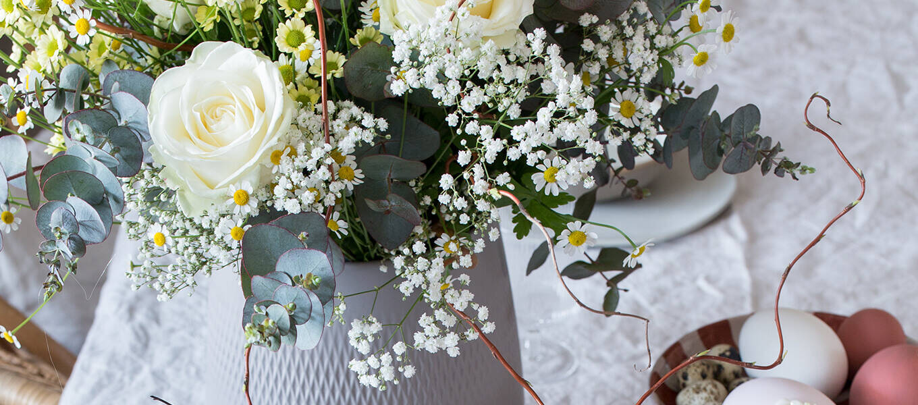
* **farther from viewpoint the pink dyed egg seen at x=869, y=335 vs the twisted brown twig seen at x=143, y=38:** the pink dyed egg
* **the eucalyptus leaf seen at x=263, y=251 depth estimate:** 19.2 inches
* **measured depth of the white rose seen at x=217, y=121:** 19.5 inches
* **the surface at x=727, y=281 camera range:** 33.6 inches
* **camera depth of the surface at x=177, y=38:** 22.2 inches
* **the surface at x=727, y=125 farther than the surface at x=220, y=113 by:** 3.5 inches
